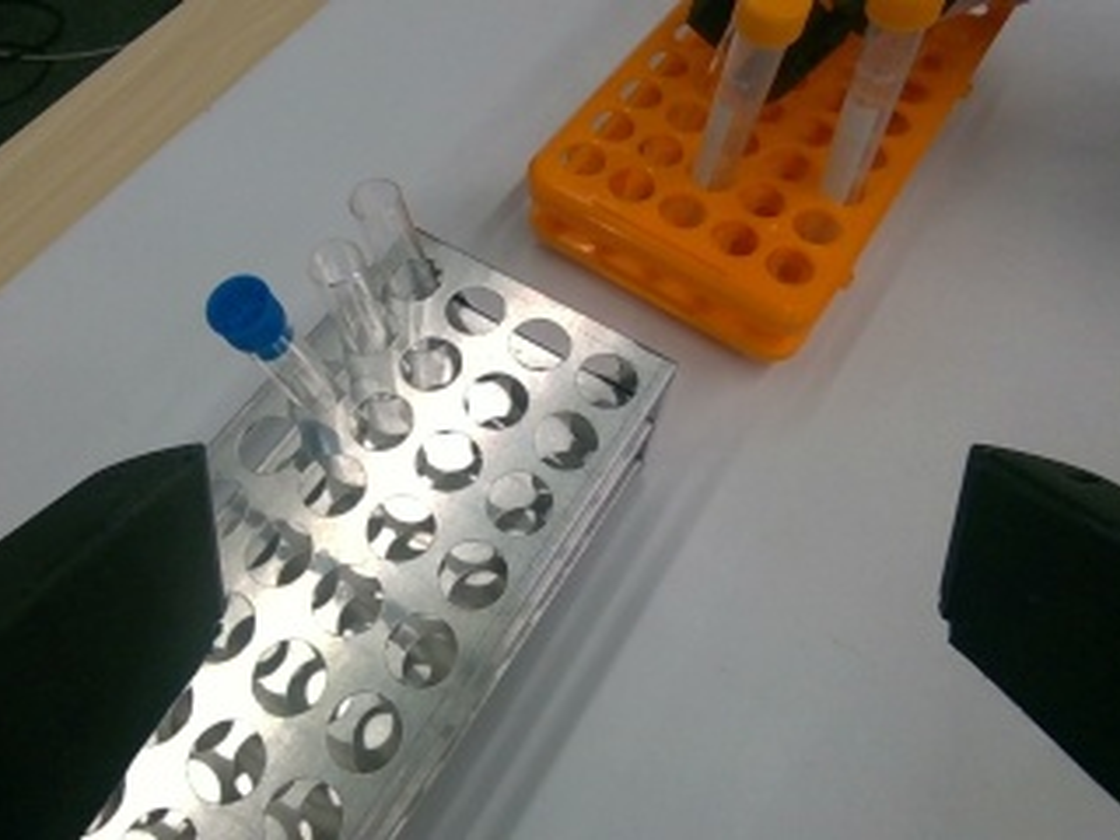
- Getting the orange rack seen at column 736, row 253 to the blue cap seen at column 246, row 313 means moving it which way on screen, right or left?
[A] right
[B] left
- B
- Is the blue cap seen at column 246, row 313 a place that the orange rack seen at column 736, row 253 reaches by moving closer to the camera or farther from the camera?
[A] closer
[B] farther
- A
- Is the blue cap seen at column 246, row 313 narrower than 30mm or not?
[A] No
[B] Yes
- B
